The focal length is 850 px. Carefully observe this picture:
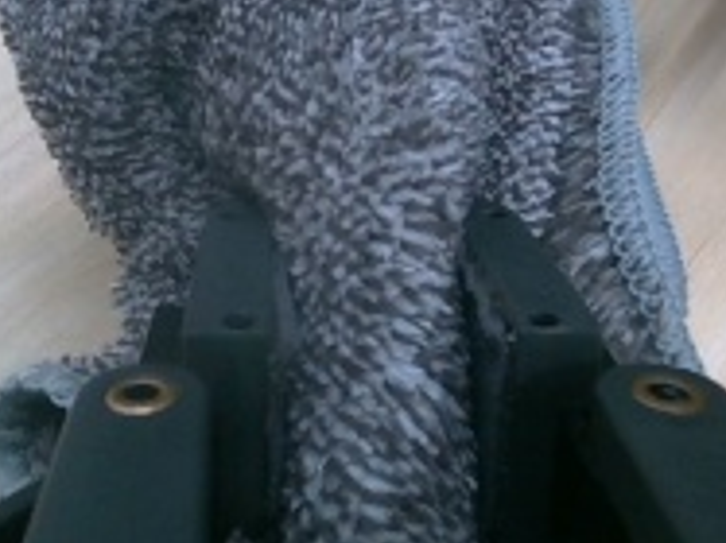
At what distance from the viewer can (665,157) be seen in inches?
8.54

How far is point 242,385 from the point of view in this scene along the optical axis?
6.7cm

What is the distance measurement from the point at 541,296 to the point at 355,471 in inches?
0.81

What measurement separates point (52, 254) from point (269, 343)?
120 millimetres

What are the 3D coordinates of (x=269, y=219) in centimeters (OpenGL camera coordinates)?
(-0.9, 0.5, -8.1)

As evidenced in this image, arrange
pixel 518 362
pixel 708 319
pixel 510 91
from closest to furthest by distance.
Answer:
pixel 518 362 → pixel 510 91 → pixel 708 319

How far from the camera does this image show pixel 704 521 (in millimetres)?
55

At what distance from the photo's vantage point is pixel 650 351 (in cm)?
8.8

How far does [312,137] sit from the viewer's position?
7.7 centimetres

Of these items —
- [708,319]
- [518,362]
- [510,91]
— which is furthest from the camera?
[708,319]

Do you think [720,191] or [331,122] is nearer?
[331,122]

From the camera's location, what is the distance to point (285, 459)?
0.235 ft

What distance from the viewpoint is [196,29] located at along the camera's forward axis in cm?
8.5

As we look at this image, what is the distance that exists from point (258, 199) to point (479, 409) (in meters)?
0.029

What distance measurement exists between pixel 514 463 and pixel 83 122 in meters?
0.059

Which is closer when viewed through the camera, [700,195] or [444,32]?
[444,32]

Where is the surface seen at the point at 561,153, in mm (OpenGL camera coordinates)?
(21, 13, -92)

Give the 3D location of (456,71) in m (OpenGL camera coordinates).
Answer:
(0.008, 0.019, -0.078)

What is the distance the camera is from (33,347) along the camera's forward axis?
6.35 inches

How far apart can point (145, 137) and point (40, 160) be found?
0.336 feet

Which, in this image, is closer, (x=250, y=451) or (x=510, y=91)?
(x=250, y=451)

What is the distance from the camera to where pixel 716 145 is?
0.222 m
